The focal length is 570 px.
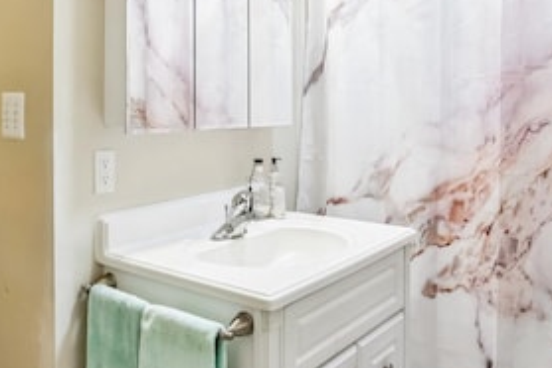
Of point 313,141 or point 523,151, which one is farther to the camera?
point 313,141

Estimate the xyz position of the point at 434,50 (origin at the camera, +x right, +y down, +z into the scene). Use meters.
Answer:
(0.53, -0.47, 2.01)

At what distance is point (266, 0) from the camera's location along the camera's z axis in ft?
6.47

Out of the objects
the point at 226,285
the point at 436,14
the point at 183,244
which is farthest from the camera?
the point at 436,14

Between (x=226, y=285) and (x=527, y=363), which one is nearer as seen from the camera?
(x=226, y=285)

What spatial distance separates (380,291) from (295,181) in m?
0.70

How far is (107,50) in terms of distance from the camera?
147cm

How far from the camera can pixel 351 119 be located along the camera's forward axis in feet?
7.16

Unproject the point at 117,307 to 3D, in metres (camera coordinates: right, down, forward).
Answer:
(-0.39, 0.30, 1.43)

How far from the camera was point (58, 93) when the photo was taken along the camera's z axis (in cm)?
138

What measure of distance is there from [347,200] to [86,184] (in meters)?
1.07

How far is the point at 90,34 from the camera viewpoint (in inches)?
56.7

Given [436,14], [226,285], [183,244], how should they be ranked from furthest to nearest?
[436,14] > [183,244] > [226,285]

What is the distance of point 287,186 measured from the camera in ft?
7.59

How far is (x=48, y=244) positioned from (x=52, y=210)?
3.5 inches

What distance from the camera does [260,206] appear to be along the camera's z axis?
6.51ft

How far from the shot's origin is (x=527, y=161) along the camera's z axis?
6.28 ft

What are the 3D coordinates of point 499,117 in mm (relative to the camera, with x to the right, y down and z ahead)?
(703, -226, 1935)

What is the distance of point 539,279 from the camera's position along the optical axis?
1948mm

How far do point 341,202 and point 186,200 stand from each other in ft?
2.30

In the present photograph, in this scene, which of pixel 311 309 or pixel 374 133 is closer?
pixel 311 309

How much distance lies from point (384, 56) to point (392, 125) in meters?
0.25

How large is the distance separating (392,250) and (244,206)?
478 millimetres
